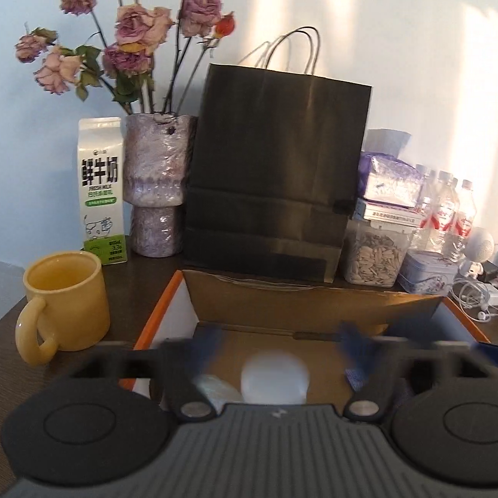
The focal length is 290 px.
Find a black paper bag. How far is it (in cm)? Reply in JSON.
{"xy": [275, 172], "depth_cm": 41.9}
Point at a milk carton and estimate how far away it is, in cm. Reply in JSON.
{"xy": [101, 192], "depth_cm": 35.8}
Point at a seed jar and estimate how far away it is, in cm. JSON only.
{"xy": [375, 257], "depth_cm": 46.4}
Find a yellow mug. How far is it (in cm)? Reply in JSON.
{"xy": [66, 299], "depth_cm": 21.1}
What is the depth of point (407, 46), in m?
0.419
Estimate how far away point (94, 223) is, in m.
0.368
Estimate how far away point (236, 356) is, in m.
0.284
